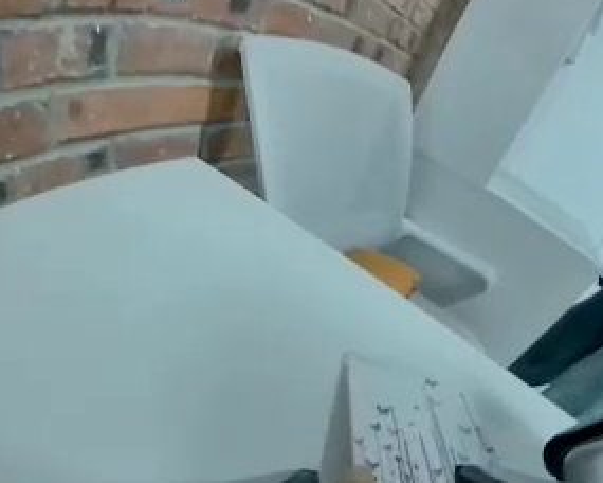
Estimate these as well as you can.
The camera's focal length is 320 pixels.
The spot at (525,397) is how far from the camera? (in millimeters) 197 mm
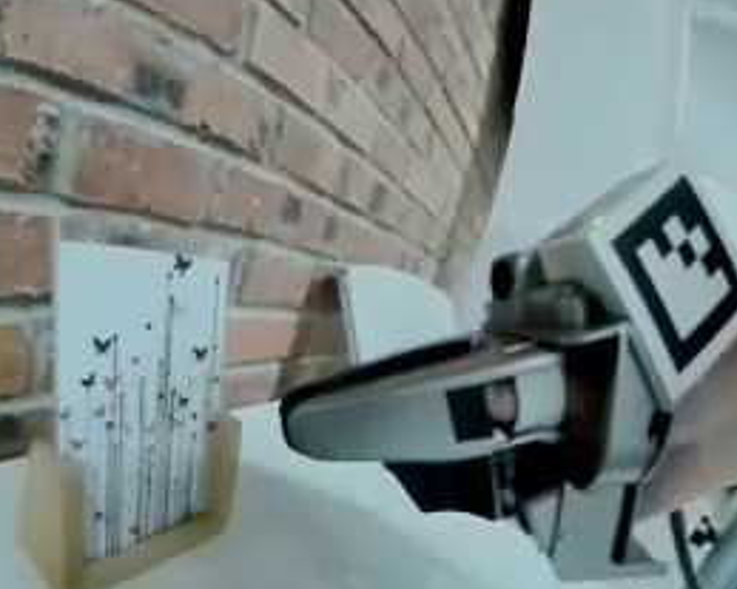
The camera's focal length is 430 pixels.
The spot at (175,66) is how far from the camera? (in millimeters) 243 mm
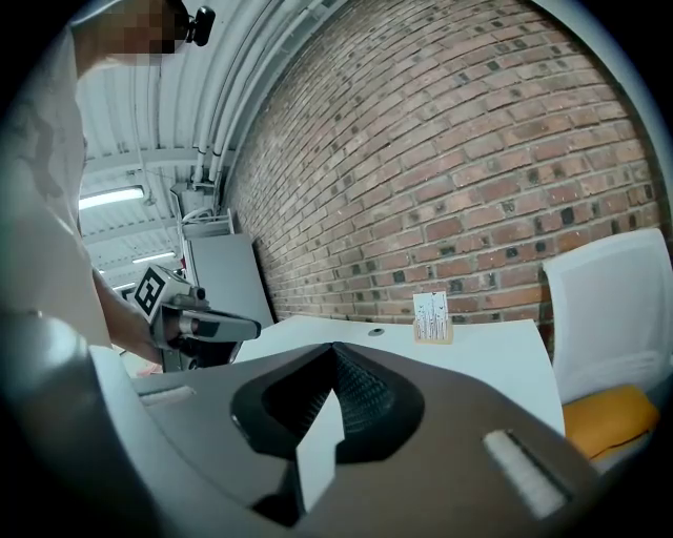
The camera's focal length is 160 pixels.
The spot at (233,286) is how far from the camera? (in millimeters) 1127 mm
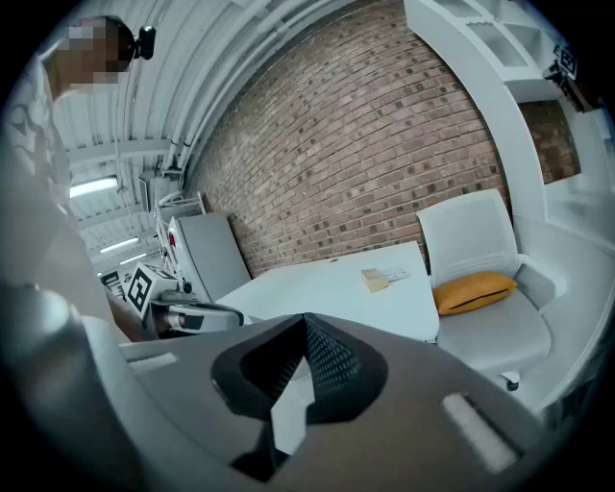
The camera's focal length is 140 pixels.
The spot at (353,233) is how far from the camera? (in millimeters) 862 mm
